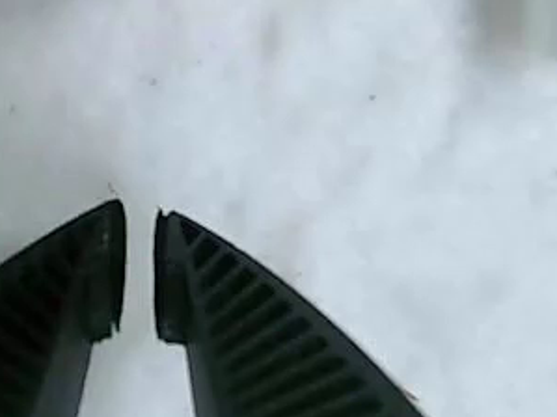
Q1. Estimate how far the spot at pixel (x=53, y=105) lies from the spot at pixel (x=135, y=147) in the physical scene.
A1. 16 mm.

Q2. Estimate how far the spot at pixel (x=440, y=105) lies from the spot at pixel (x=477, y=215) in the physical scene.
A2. 21 mm.

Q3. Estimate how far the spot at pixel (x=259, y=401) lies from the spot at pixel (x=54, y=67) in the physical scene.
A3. 72 mm.

